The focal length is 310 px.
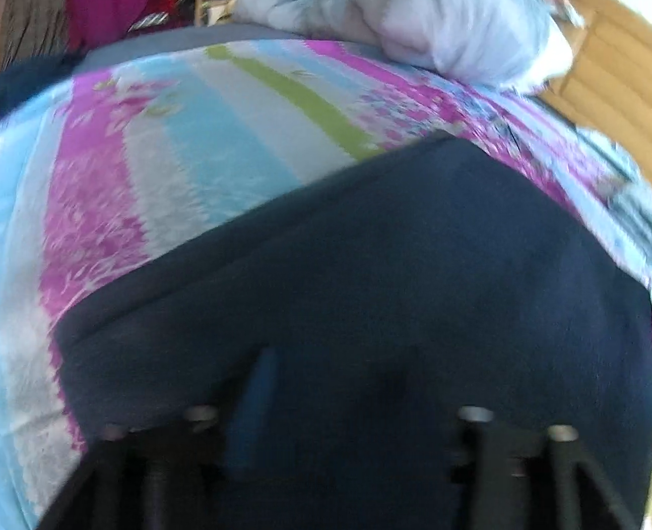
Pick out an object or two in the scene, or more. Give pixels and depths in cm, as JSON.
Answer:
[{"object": "bedsheet", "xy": [102, 222], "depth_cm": 16.3}]

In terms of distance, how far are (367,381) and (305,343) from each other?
29mm

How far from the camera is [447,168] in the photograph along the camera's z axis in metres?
0.20

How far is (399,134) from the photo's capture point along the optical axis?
305 mm

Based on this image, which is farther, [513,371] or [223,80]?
[223,80]

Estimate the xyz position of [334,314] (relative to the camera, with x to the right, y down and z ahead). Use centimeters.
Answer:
(0.4, 2.0, 12.8)

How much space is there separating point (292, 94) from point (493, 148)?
0.27 meters

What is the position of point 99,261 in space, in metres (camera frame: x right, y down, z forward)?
(-0.130, -0.004, 0.145)

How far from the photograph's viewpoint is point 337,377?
0.11 m

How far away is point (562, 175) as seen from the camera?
0.37 meters

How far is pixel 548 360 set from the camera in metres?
0.13

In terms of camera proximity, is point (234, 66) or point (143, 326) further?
point (234, 66)

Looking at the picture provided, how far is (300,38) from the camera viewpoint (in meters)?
0.61

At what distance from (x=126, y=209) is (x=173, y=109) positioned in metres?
0.16

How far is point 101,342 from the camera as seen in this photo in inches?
3.86

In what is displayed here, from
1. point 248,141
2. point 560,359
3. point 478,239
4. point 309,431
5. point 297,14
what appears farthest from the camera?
point 297,14

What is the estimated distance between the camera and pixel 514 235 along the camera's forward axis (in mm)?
172

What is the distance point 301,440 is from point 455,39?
596 millimetres
